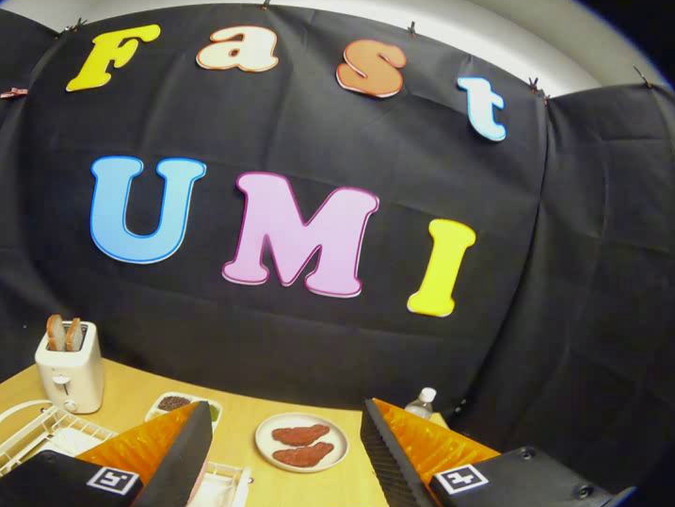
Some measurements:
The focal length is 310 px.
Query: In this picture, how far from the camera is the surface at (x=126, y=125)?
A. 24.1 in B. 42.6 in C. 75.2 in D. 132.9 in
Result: A
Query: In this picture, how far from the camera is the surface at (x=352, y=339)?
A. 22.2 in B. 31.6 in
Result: B
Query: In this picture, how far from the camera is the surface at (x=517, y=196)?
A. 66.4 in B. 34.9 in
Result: B
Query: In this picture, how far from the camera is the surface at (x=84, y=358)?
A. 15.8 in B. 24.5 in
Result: A
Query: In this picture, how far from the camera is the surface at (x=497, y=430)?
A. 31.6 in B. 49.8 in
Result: A
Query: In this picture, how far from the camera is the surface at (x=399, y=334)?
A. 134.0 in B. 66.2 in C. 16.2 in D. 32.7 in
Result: D
